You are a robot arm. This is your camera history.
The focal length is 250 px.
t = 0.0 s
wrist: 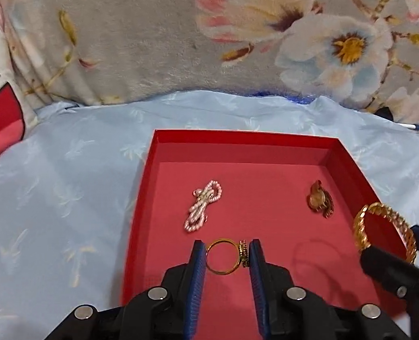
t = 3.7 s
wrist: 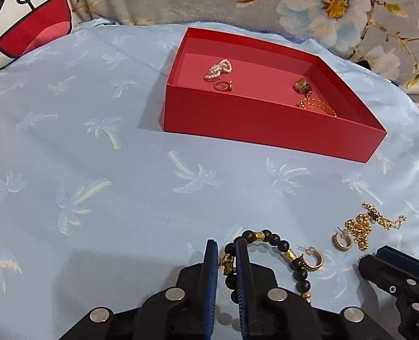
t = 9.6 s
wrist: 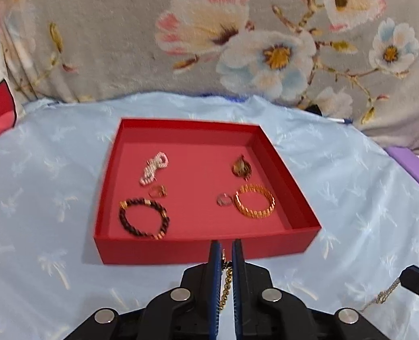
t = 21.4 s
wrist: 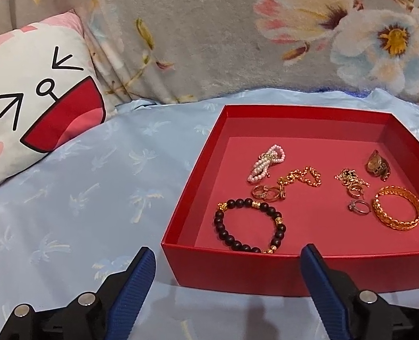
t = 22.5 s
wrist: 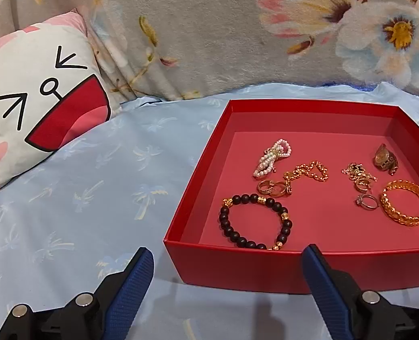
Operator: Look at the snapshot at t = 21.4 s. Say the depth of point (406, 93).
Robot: 14.6 inches, roughly.
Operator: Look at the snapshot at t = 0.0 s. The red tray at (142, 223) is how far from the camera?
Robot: It's 8.1 inches away.
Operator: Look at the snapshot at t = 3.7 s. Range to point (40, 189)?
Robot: It's about 6.2 inches away.
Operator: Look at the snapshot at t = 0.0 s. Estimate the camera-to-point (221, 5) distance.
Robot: Estimated at 12.2 inches.
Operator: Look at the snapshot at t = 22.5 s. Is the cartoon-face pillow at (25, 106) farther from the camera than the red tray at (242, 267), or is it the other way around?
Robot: The cartoon-face pillow is further.
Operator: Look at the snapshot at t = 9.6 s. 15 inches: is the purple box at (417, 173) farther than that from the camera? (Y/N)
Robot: Y
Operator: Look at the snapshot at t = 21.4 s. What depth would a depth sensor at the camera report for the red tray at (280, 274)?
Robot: 5.1 inches or so.
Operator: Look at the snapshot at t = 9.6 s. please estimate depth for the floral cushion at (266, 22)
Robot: 16.7 inches or so.
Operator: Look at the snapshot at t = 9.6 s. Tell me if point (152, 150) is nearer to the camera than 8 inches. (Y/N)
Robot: N
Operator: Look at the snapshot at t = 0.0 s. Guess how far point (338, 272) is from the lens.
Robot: It's 8.0 inches away.
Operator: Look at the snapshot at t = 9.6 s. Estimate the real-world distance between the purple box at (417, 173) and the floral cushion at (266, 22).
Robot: About 22.5 inches.
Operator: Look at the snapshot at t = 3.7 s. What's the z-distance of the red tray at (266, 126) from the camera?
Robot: I'd estimate 8.8 inches.
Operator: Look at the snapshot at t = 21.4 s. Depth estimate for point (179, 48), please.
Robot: About 17.3 inches.
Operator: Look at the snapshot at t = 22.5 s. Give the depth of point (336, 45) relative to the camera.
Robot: That's 14.3 inches.
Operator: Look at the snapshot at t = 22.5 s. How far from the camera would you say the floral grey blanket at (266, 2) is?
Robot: The floral grey blanket at (266, 2) sits about 13.6 inches away.
